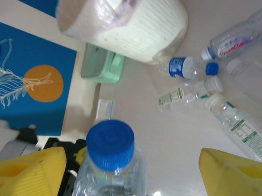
Is the blue label near (176, 67) to the gripper's left or to its right? Tell me briefly.
Pretty sure it's right.
What forward distance along the gripper's pointing direction separates the fingertips from the blue label near (176, 67)? Tell me briefly.
About 13.2 inches along the axis.
